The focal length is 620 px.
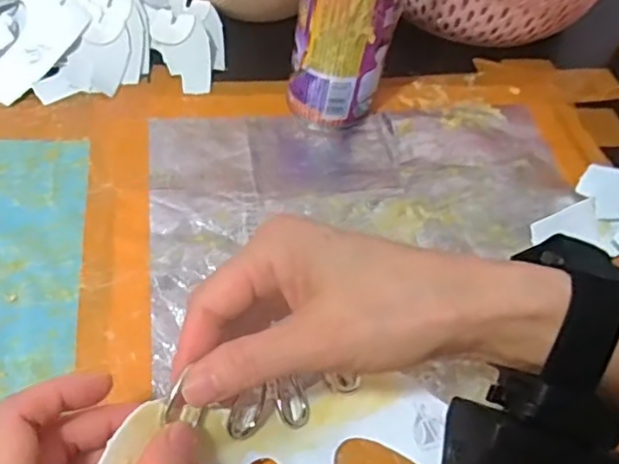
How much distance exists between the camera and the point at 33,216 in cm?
37.2

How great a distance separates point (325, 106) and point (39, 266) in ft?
0.748

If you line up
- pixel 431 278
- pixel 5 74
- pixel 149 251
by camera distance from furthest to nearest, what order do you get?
pixel 5 74 → pixel 149 251 → pixel 431 278

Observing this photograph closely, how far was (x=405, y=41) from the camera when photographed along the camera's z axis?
22.12 inches

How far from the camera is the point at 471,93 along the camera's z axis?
517 millimetres

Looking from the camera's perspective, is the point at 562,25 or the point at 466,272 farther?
the point at 562,25

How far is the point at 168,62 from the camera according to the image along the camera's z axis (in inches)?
19.06

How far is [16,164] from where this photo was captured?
1.298 feet

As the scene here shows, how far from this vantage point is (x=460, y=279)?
247 mm

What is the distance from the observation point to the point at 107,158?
41.4cm

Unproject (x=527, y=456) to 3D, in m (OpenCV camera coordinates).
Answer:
(0.079, 0.084, 0.244)

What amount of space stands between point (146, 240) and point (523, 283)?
0.217 m

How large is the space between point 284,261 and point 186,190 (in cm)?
17.7

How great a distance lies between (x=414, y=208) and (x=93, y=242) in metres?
0.207

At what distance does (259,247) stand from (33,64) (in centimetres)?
30.4

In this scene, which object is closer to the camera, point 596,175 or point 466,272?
point 466,272

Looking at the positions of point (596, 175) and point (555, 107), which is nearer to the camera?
point (596, 175)

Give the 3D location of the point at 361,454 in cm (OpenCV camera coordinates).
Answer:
(2.5, 11.3, 31.8)

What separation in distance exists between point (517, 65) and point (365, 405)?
0.332 metres

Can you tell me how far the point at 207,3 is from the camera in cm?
51.3

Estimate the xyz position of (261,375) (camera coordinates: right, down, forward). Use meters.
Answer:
(-0.020, 0.057, 0.244)

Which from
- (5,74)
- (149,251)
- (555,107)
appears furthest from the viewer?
(555,107)

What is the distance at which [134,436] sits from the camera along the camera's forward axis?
231 millimetres
